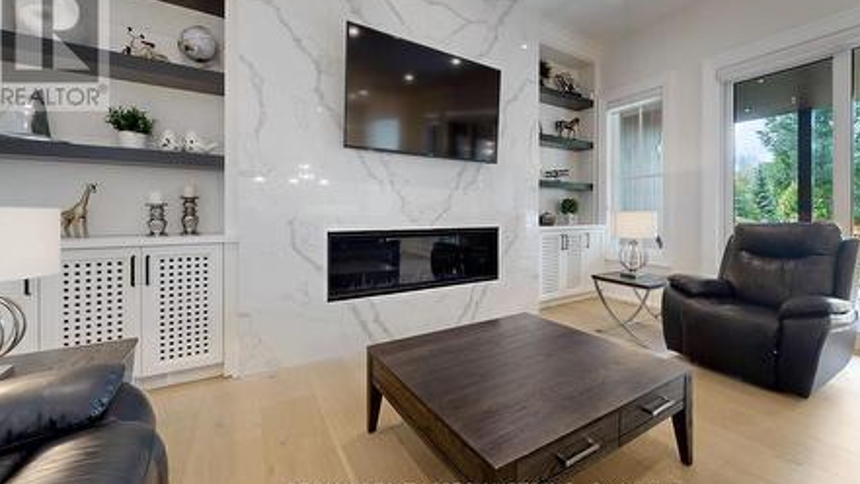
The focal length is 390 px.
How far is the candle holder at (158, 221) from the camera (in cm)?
242.6
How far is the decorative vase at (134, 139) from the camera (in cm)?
228.3
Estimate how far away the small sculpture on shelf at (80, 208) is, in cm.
220.5
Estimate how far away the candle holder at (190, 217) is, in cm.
252.3
